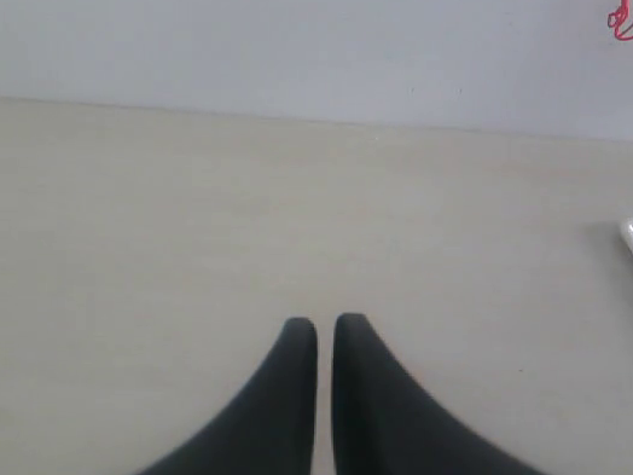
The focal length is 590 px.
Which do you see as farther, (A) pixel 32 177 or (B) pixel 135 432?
(A) pixel 32 177

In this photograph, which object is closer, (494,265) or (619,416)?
(619,416)

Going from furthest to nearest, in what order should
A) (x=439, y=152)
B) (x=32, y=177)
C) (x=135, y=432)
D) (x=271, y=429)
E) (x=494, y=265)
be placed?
1. (x=439, y=152)
2. (x=32, y=177)
3. (x=494, y=265)
4. (x=135, y=432)
5. (x=271, y=429)

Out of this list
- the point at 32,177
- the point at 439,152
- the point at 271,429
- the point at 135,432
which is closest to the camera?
the point at 271,429

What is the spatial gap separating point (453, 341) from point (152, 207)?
27.2 cm

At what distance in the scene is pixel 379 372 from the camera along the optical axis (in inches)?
3.62

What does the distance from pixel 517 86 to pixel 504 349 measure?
362 mm

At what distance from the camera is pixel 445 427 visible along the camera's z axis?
7.7 centimetres

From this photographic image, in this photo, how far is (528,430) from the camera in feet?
1.088

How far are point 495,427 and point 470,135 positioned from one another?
0.408m

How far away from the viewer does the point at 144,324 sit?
38.6 centimetres

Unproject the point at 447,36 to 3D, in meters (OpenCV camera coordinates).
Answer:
(0.136, -0.208, 0.613)

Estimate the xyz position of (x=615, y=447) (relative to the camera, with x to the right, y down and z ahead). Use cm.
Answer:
(16.2, 11.4, 32.6)

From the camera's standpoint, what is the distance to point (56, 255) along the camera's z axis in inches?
17.36

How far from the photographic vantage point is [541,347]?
0.387 meters

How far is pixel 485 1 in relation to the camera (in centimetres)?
59.0

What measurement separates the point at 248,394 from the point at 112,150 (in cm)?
54.7

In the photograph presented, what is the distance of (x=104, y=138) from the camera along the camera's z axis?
0.610 m

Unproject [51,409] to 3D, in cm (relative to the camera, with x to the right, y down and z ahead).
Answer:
(-14.3, 9.2, 32.7)

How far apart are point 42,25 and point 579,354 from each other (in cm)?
59.6

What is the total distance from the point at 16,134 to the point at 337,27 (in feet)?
1.122

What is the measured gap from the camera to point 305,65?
639 millimetres

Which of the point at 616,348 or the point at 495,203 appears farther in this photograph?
the point at 495,203
